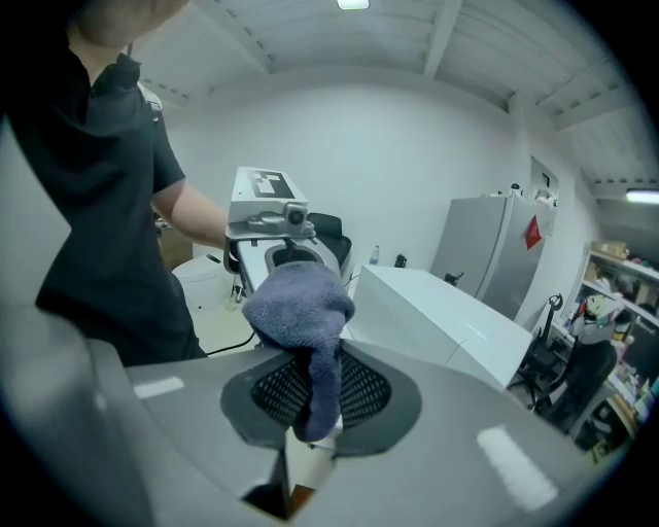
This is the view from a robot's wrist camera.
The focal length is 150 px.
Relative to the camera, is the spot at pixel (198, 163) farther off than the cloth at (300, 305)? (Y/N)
Y.
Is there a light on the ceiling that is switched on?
Yes, a ceiling light is on.
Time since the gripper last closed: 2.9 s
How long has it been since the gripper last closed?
It has been 2.9 s since the gripper last closed.
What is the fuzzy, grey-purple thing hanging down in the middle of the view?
A cloth.
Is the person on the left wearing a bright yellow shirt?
No, the person's shirt is dark.
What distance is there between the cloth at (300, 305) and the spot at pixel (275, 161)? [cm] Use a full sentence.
As the crow flies, the cloth at (300, 305) to the spot at pixel (275, 161) is 167cm.
